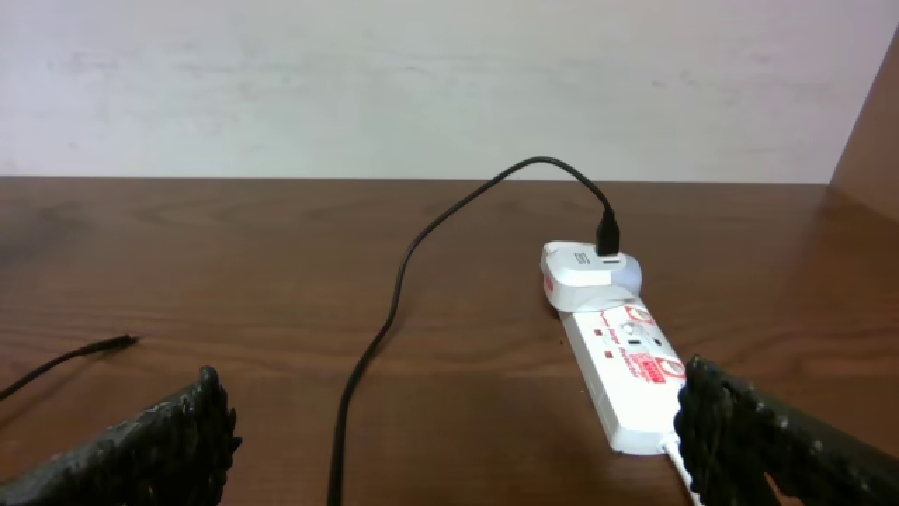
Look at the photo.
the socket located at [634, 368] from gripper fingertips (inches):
9.4
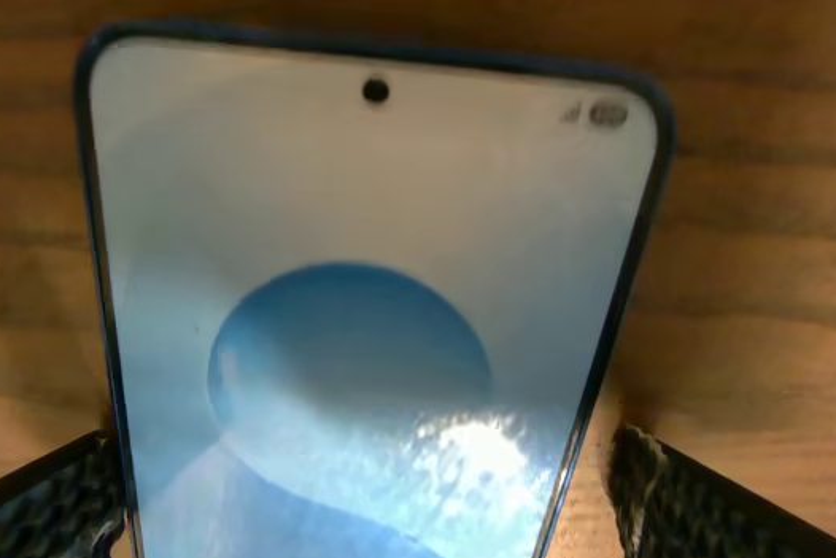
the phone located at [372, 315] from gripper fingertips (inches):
1.4
